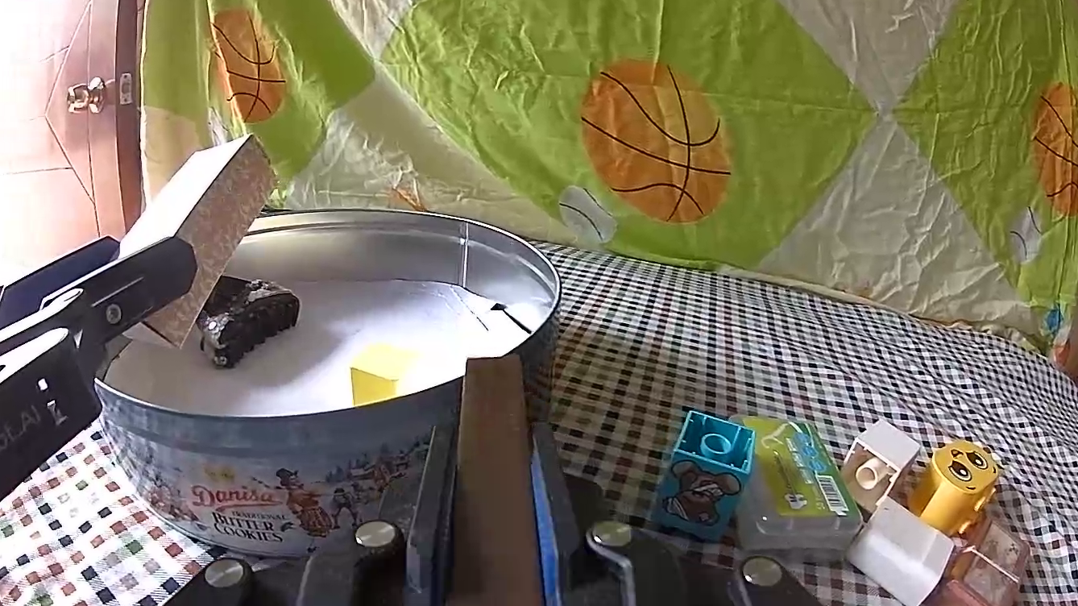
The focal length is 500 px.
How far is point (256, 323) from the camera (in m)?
0.275
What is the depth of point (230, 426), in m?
0.131
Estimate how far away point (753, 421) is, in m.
0.212
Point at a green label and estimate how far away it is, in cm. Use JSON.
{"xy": [801, 477], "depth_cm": 17.2}
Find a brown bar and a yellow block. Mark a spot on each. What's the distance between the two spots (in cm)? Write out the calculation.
Brown bar: pixel (496, 593), depth ≈ 7.5 cm
Yellow block: pixel (380, 367), depth ≈ 23.2 cm
Gap in the image plane ≈ 5.7 cm
Depth gap = 23.2 - 7.5 = 15.7 cm
Straight-line distance = √(gap in the image plane² + depth gap²) = √(5.7² + 15.7²) = 16.7 cm
